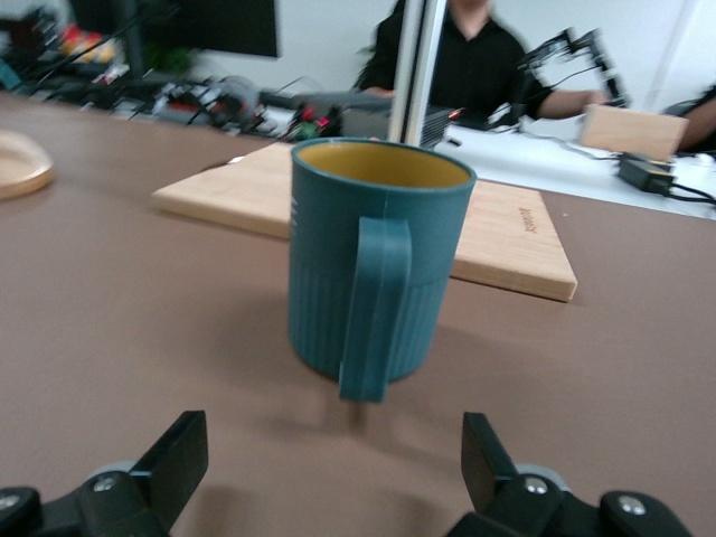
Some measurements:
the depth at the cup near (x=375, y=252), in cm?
About 14.6 centimetres.
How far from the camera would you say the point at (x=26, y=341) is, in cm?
The depth is 20.0 centimetres.
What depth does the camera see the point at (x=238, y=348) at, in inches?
It's 8.5 inches away.
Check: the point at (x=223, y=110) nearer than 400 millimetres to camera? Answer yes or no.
No.
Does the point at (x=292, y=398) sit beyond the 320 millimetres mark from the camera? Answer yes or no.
No.
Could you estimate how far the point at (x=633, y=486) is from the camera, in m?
Roughly 0.170 metres.
